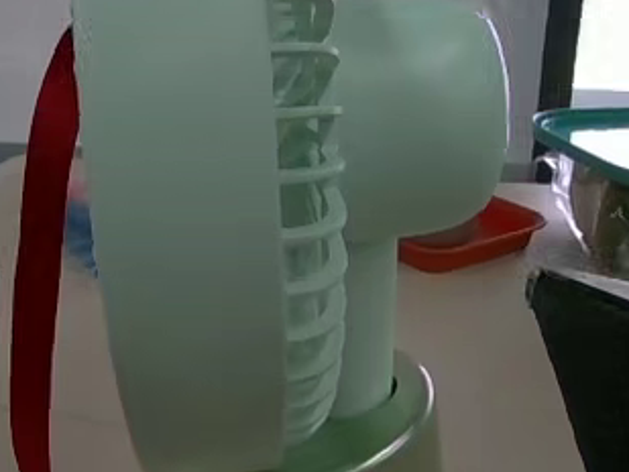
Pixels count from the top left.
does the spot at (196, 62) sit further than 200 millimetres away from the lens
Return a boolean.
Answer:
false
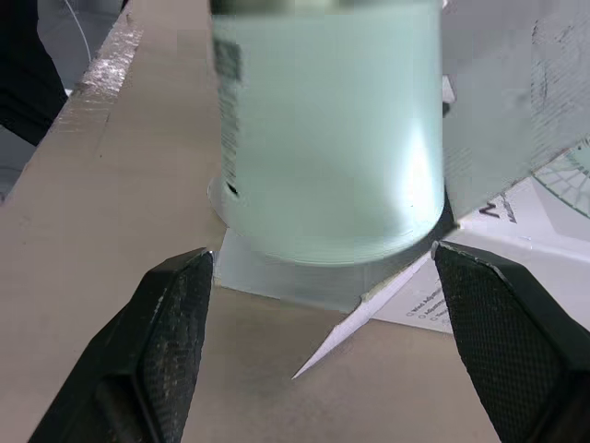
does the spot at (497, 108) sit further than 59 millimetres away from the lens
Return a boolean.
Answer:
true
